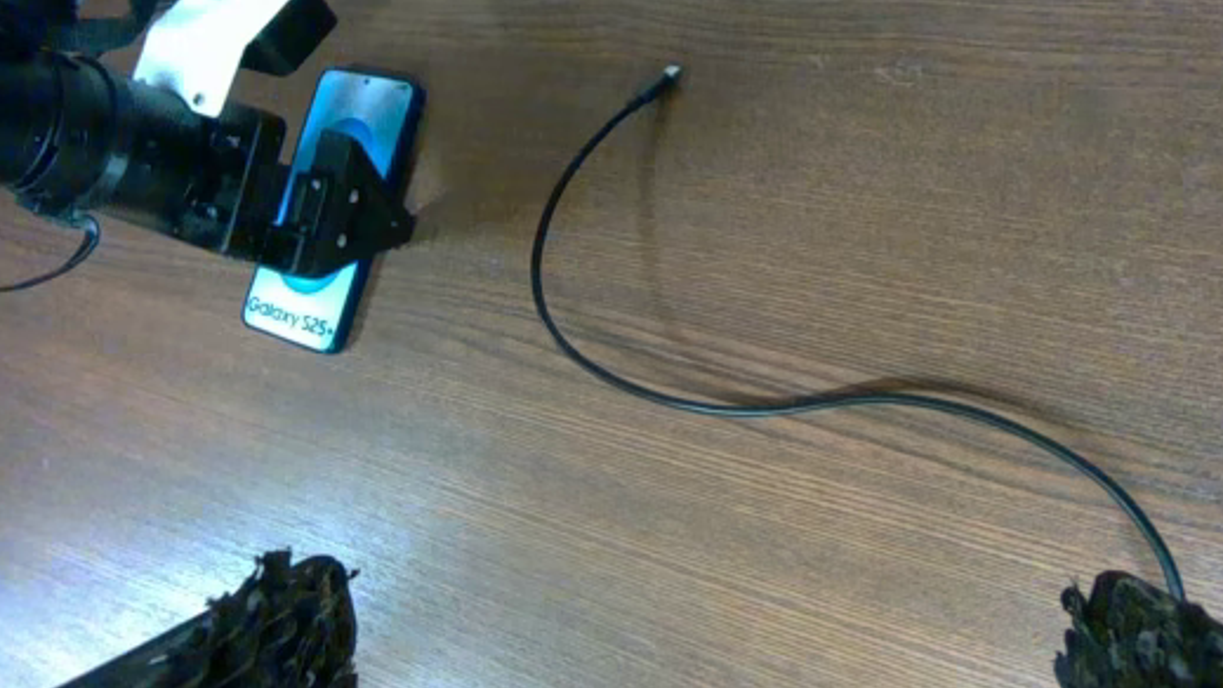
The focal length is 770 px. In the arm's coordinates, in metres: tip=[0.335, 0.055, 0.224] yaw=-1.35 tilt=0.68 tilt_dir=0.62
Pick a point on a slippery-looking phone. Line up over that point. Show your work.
Slippery-looking phone: pixel (366, 102)
Going straight down, the gripper lands at: (899, 512)
Gap right in the image ≈ -0.291 m
Gap up in the image ≈ 0.221 m
Image right, in the arm's axes = (cos(yaw), sin(yaw)) = (cos(-1.35), sin(-1.35)) = (0.219, -0.976)
Image up, in the arm's axes = (-sin(yaw), cos(yaw)) = (0.976, 0.219)
Move = gap right · image right + gap up · image up = -0.291 · (0.219, -0.976) + 0.221 · (0.976, 0.219) = (0.152, 0.332) m
New position = tip + move = (0.335, 0.055) + (0.152, 0.332) = (0.487, 0.387) m
Length of the move = √(0.152² + 0.332²) = 0.365 m
Lined up to begin with (within 0.02 m)? 0.365 ≥ 0.02, so no
